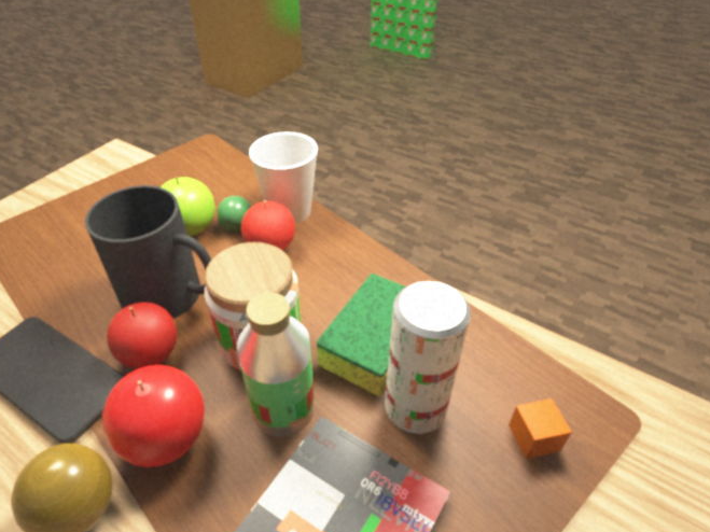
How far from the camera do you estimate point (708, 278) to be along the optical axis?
4.761 ft

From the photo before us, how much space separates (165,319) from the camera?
473mm

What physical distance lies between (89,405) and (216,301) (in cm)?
15.1

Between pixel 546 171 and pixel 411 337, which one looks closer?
pixel 411 337

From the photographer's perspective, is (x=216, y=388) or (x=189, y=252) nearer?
(x=216, y=388)

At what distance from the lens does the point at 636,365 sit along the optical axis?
4.082 feet

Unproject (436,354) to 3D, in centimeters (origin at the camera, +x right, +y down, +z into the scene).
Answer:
(5.6, 6.1, 36.9)

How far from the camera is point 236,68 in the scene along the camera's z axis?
84.05 inches

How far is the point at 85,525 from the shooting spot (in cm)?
35.7

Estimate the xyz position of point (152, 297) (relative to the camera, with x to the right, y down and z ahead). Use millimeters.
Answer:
(-198, 31, 505)

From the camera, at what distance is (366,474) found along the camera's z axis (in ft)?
1.351

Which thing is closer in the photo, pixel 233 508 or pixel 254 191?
pixel 233 508

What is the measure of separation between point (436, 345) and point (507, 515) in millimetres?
150

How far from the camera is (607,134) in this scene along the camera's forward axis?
1.985 metres

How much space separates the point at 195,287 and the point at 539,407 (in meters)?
0.334

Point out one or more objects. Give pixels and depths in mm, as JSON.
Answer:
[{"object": "sponge", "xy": [362, 335], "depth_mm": 478}, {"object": "can", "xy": [425, 354], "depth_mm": 369}, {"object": "bottle", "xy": [276, 366], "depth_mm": 379}, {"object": "block", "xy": [539, 429], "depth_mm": 420}]

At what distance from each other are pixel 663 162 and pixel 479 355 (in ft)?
5.517

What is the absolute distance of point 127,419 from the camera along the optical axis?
37.8 centimetres
